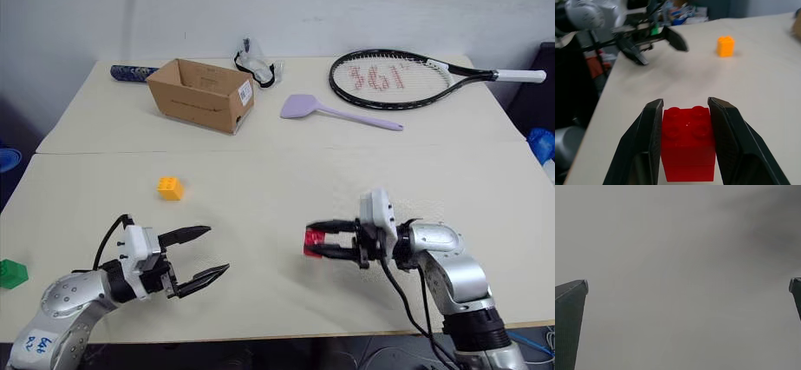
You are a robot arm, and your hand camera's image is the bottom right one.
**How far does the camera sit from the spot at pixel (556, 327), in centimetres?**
about 7.2 centimetres

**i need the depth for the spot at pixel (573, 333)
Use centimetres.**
about 8.4 centimetres

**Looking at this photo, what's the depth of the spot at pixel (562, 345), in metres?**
about 0.075 metres

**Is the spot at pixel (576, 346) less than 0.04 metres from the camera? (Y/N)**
N

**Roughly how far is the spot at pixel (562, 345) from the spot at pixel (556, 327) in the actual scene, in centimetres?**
about 0.6 centimetres

